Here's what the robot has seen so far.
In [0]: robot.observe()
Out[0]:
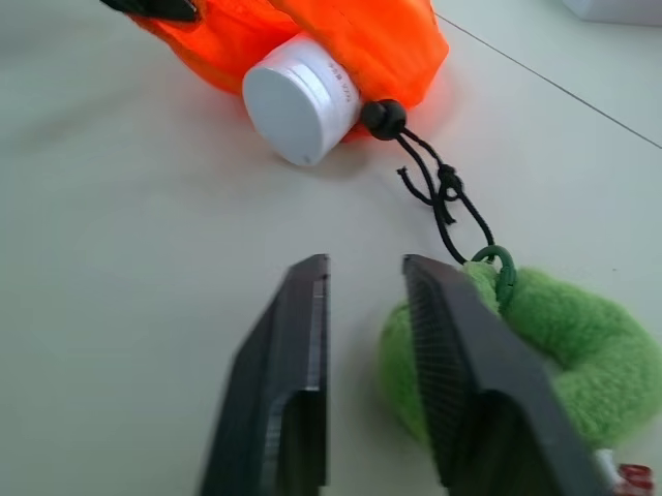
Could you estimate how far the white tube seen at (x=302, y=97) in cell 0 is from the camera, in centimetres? ~15.4 centimeters.
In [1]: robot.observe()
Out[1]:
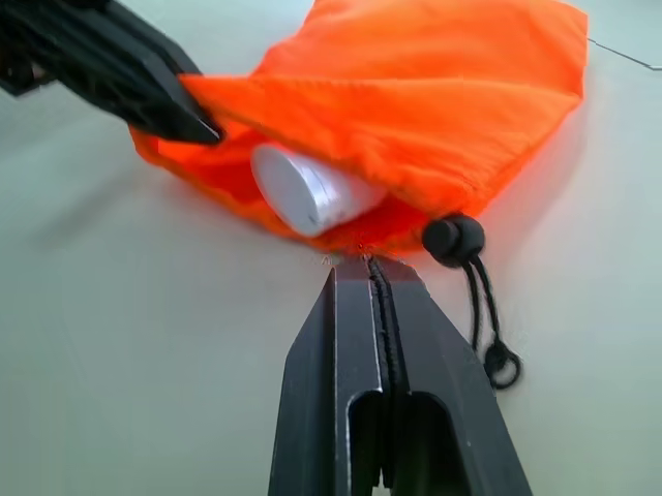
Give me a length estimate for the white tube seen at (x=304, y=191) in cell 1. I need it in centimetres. ~4.0 centimeters.
